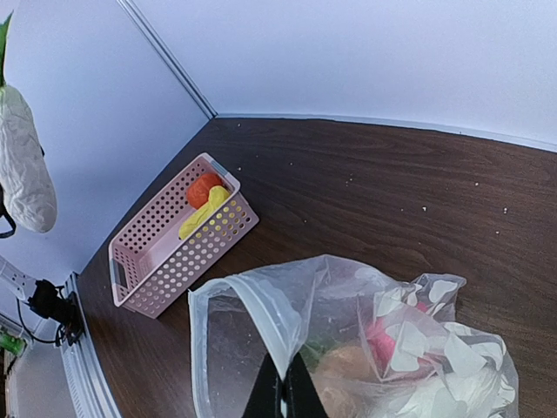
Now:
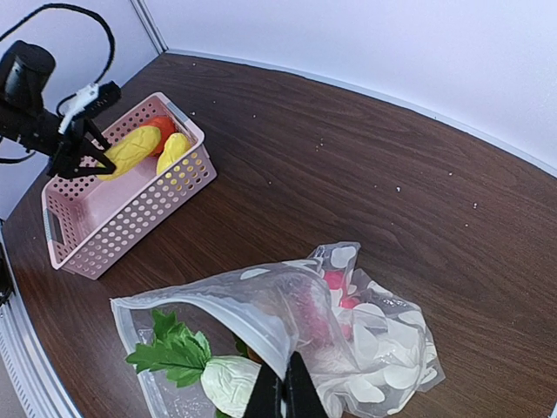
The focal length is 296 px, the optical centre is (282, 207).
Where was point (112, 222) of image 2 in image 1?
[166, 265]
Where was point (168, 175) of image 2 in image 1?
[212, 222]
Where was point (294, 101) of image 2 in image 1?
[326, 144]
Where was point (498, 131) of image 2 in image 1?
[523, 130]
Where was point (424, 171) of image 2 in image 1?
[449, 187]
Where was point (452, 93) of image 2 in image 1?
[468, 103]
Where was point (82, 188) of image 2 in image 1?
[145, 242]
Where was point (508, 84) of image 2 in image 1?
[516, 76]
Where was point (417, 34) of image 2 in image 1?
[418, 54]
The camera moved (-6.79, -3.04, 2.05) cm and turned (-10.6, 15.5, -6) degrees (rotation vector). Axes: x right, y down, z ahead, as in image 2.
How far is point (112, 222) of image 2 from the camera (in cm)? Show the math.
Same point in image 1: (166, 265)
Lens distortion: too large to triangulate
Depth ≈ 35.3 cm
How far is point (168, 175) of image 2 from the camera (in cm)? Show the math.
Same point in image 1: (212, 222)
Lens distortion: too large to triangulate
Depth ≈ 37.8 cm
